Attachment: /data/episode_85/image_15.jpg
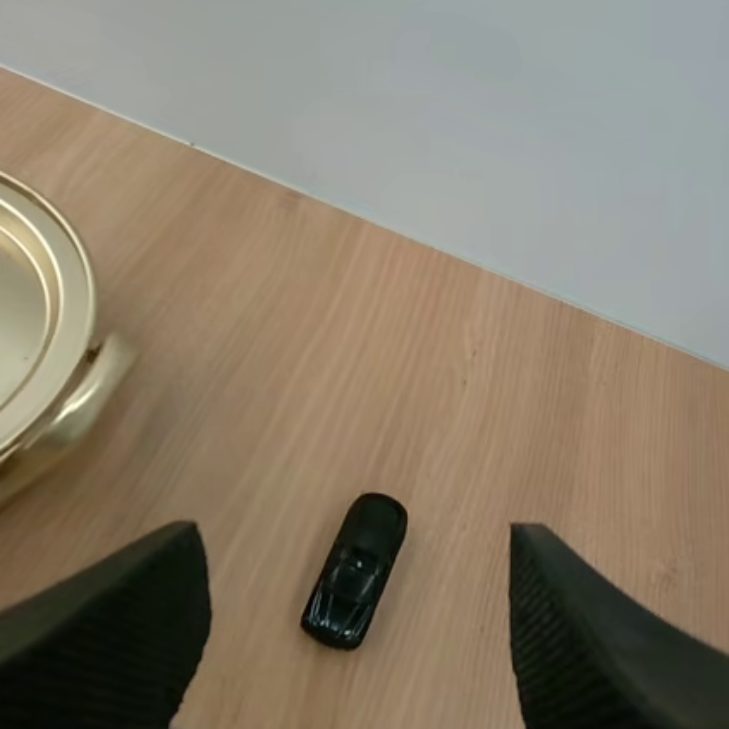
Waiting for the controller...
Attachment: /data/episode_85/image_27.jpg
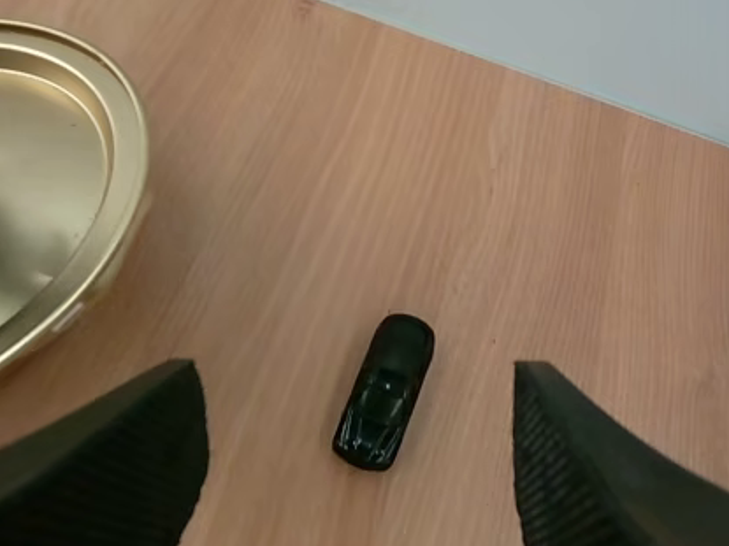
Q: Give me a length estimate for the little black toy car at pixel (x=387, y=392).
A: approximately 67 mm
